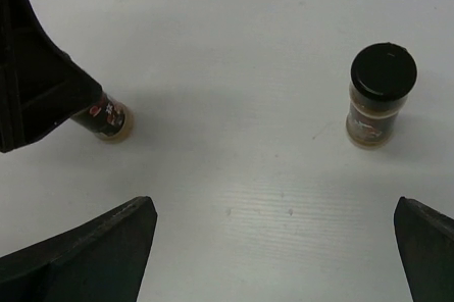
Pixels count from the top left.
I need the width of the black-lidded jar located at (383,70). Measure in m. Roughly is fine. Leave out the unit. 0.04
